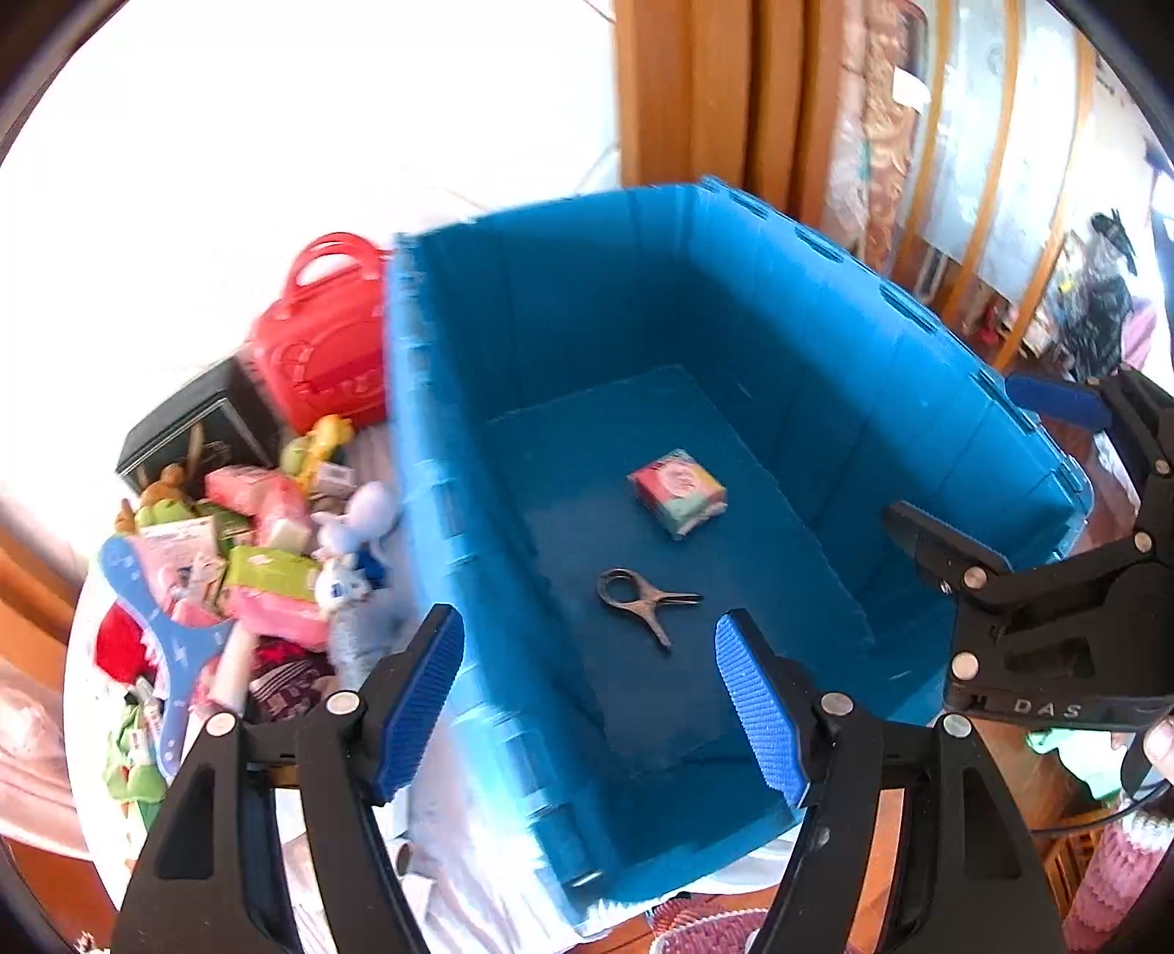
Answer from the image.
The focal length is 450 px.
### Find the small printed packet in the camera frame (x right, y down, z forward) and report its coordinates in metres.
0.096, -0.002, 0.463

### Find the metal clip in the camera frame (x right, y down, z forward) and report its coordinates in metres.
0.054, 0.101, 0.433

